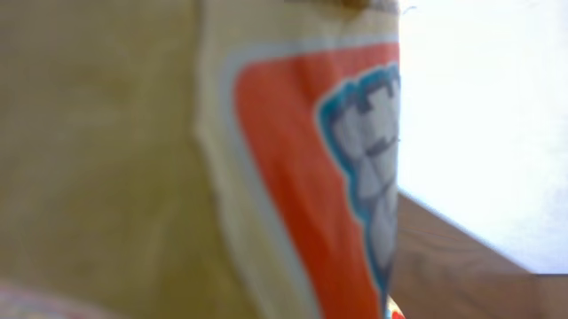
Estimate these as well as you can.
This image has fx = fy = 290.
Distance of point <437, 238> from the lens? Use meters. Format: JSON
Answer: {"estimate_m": 0.340}
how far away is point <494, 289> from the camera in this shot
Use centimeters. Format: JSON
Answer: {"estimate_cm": 39.1}
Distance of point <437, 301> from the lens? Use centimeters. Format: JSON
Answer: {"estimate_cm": 30.4}
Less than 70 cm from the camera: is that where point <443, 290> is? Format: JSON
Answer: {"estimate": true}
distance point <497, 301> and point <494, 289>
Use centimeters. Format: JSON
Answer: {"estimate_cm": 1.5}
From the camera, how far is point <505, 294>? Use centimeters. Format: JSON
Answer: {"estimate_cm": 40.4}
